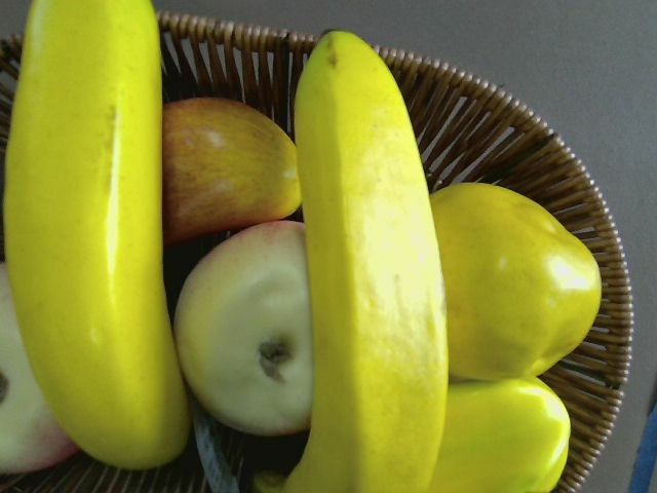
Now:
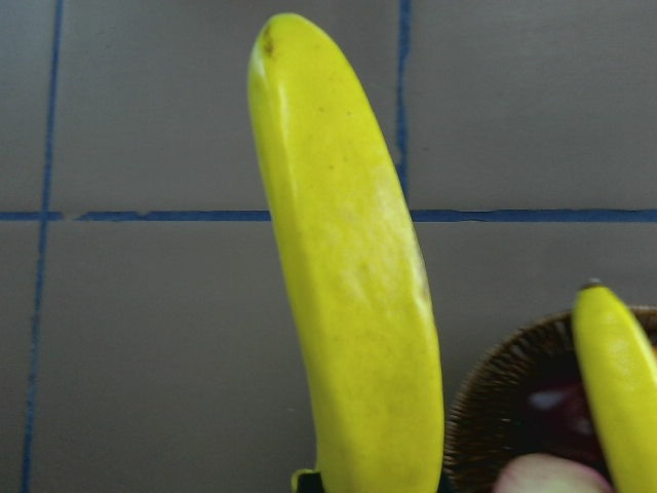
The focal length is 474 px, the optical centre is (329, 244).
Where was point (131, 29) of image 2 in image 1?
out of view
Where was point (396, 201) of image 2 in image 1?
moved
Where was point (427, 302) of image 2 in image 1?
moved
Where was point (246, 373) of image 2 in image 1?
out of view
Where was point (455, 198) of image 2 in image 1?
out of view
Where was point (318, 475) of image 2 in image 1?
on the gripper
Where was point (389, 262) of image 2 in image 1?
moved
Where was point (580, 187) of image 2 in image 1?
out of view
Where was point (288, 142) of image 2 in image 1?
moved
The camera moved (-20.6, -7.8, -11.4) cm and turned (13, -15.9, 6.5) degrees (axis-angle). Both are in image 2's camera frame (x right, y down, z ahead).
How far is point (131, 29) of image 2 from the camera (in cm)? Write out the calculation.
Match in image 1: out of view, so can't triangulate
Depth by eye ≈ 51.3 cm
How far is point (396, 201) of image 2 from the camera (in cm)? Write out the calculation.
Match in image 1: it moved, so can't triangulate
Depth by eye ≈ 12.7 cm
